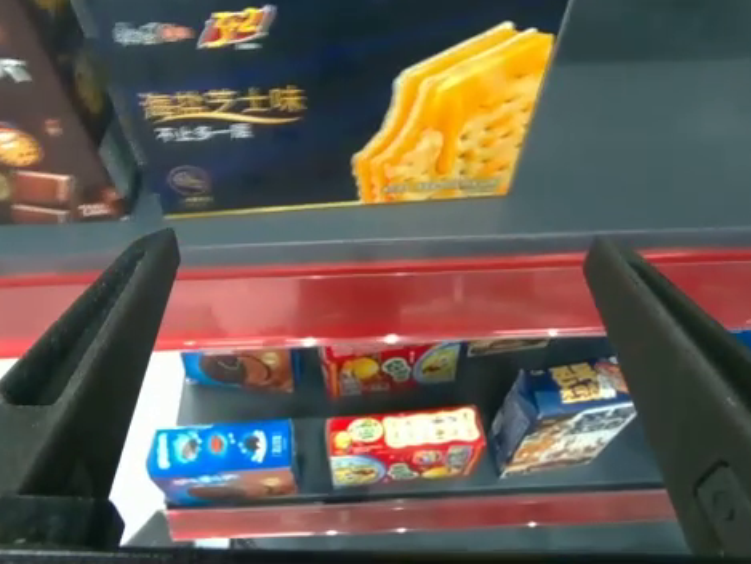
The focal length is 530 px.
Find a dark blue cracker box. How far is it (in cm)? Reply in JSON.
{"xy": [216, 462], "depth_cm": 46.4}
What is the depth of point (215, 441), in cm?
47.3
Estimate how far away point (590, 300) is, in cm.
21.4
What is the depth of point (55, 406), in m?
0.078
